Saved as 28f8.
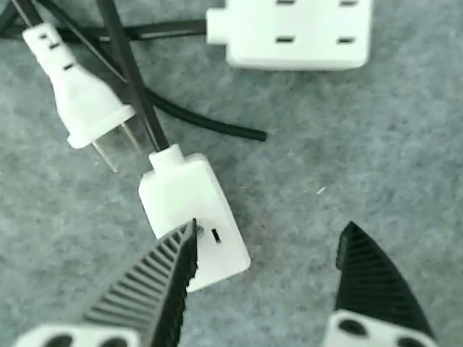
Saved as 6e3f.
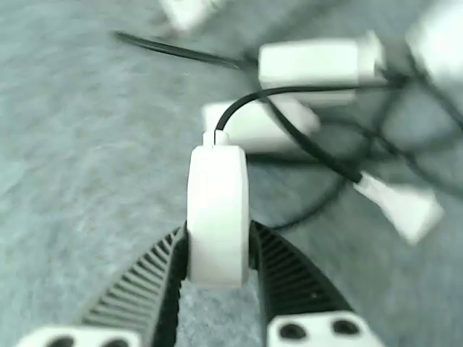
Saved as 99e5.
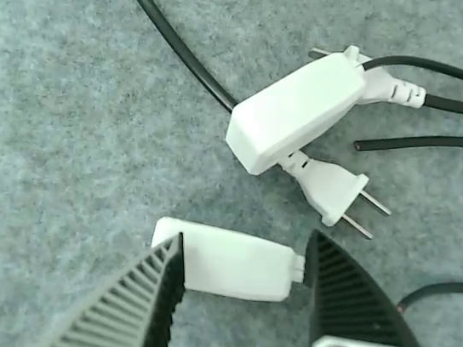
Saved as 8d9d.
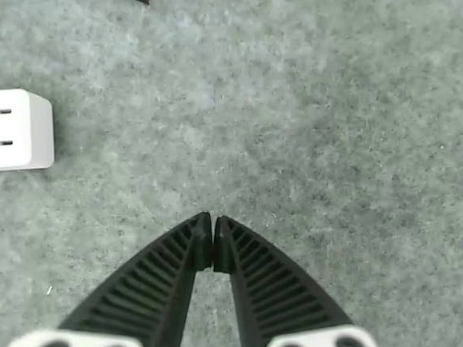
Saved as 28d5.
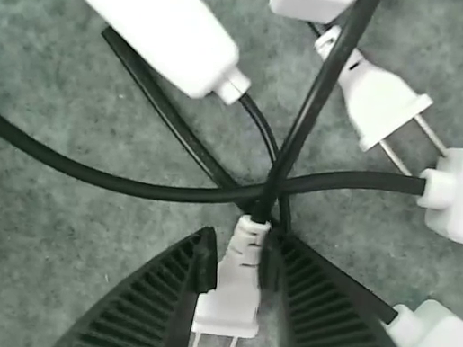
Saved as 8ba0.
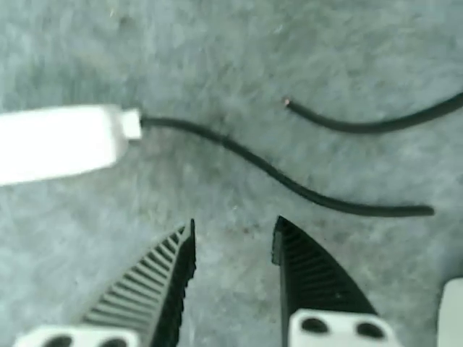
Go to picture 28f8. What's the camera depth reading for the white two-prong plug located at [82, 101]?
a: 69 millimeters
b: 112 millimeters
b: 112 millimeters
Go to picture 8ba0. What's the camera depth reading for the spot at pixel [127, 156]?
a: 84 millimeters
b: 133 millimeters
b: 133 millimeters
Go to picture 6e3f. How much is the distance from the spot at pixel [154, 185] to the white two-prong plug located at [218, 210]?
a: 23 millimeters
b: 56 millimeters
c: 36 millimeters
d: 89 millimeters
d: 89 millimeters
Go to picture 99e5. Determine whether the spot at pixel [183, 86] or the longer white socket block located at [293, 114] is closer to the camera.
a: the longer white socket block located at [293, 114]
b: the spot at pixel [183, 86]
a: the longer white socket block located at [293, 114]
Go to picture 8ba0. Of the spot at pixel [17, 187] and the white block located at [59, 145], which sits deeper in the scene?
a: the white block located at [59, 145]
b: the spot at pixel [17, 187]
b: the spot at pixel [17, 187]
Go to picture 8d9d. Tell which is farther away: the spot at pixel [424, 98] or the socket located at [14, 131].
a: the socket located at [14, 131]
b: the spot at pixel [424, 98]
b: the spot at pixel [424, 98]
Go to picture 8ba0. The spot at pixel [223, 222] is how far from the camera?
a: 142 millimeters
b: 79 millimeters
a: 142 millimeters
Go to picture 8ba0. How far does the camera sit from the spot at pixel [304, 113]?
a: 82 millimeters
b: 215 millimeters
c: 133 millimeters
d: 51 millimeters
c: 133 millimeters
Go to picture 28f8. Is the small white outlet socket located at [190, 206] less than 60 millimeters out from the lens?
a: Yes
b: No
b: No
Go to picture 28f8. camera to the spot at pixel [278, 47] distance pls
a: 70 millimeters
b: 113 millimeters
b: 113 millimeters
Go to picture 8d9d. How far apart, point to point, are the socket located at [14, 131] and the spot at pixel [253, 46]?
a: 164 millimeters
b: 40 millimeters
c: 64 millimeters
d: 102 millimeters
d: 102 millimeters
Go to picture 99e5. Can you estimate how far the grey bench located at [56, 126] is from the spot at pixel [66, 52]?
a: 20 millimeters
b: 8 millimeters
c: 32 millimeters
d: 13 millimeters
c: 32 millimeters
